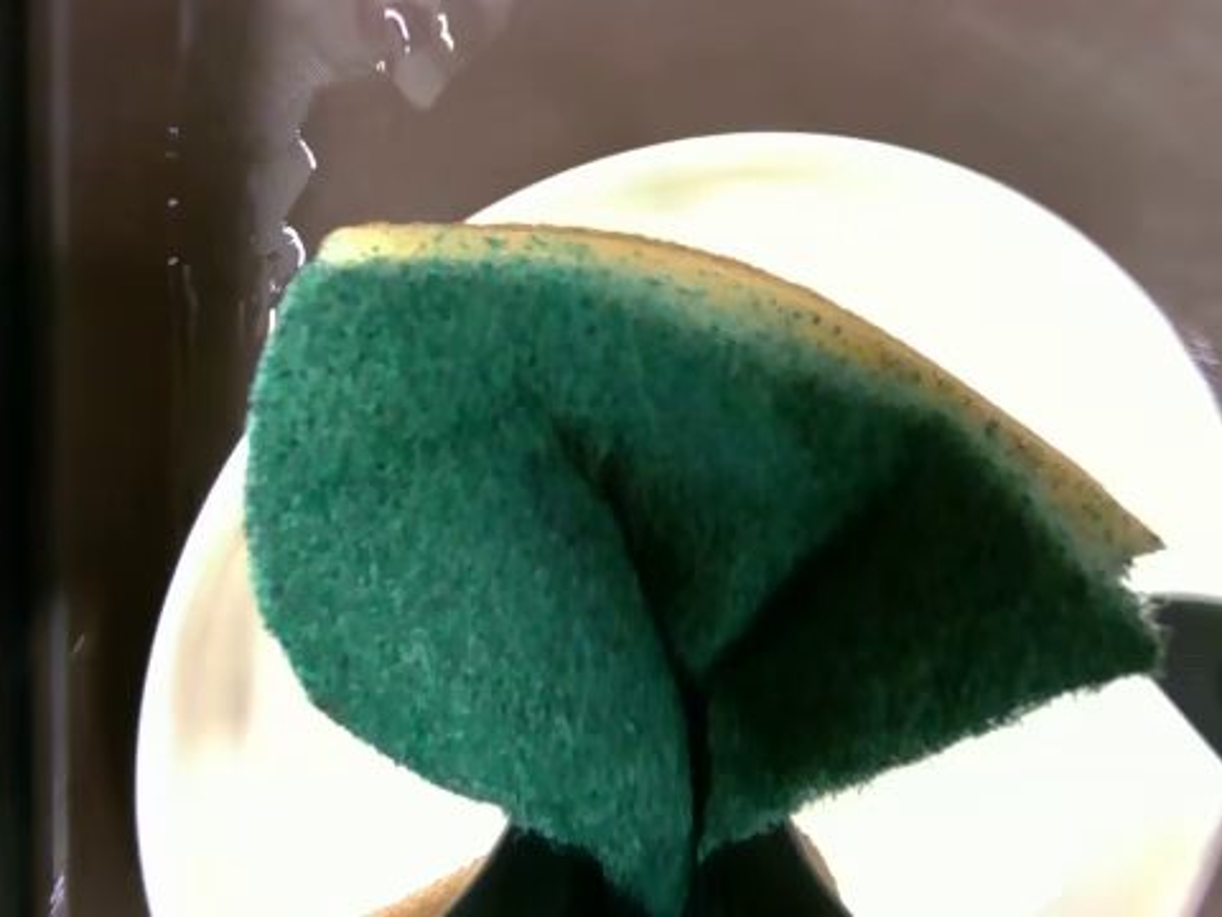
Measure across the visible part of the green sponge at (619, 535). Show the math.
True size ~ 6.3 cm
Opposite edges: (276, 331), (959, 737)
Size in the image = sqrt((959 - 276)**2 + (737 - 331)**2) = 795 px
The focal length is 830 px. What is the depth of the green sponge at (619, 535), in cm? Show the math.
Depth = focal length * true size / size in the image = 830 * 6.3 / 795 = 6.6 cm
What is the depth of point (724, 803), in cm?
6.8
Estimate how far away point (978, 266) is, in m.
0.14
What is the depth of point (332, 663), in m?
0.07
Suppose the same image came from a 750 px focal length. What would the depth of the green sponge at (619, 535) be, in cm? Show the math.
Depth = focal length * true size / size in the image = 750 * 6.3 / 795 = 5.9 cm
